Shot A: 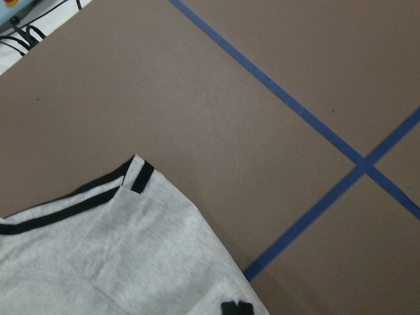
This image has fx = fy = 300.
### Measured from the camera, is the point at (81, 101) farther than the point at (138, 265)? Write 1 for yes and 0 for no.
1

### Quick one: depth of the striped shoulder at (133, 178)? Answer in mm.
It's 309 mm away.

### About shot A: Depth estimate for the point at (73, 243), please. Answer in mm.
305 mm from the camera.

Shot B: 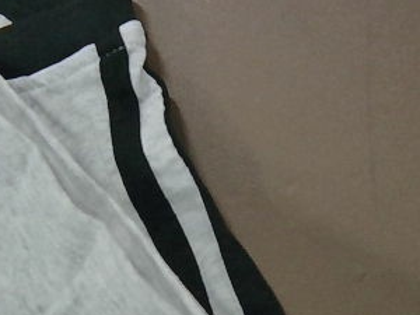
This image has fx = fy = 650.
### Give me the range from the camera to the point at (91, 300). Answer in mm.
It's about 209 mm away.

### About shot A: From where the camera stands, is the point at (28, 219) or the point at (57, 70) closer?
Closer: the point at (28, 219)

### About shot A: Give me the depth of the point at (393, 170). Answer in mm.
Roughly 276 mm.

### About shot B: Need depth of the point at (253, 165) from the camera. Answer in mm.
It's about 212 mm away.

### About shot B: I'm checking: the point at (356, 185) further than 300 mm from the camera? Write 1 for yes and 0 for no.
0

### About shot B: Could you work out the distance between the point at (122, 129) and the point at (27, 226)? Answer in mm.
They're about 47 mm apart.

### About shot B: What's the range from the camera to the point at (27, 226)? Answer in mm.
Close to 224 mm.

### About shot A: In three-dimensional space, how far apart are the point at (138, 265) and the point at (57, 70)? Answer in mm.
About 278 mm, straight-line.

